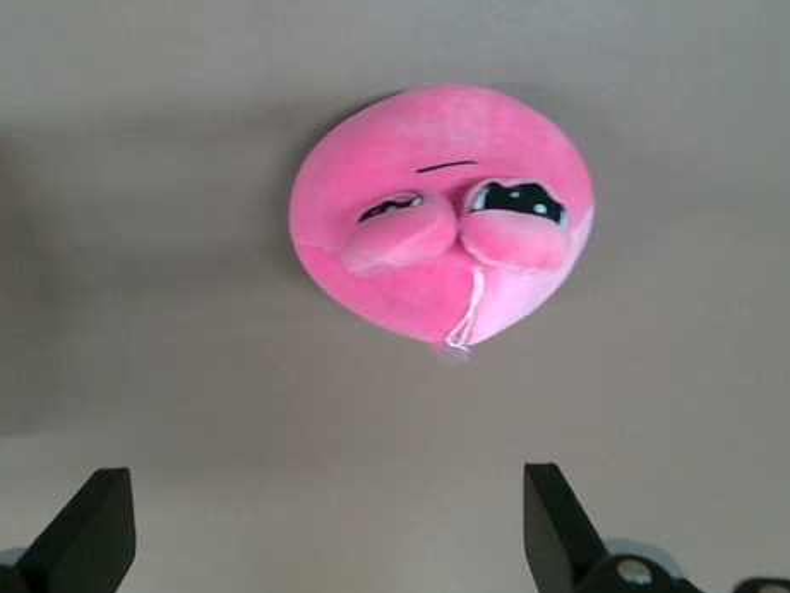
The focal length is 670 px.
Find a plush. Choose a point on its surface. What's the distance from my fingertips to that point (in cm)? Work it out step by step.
Where the fingertips would meet: pixel (328, 477), depth ~ 16.4 cm
Plush: pixel (442, 206), depth ~ 33.4 cm
Ahead = object depth - fingertip depth = 33.4 - 16.4 = 17.0 cm
Right of the fingertips ~ 4.6 cm
Down from the fingertips ~ -7.4 cm
Distance = sqrt(ahead**2 + right**2 + down**2) = sqrt(17.0**2 + 4.6**2 + (-7.4)**2) = 19.1 cm
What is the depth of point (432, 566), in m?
0.585
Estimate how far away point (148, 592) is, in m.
0.592
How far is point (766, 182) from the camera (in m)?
0.491
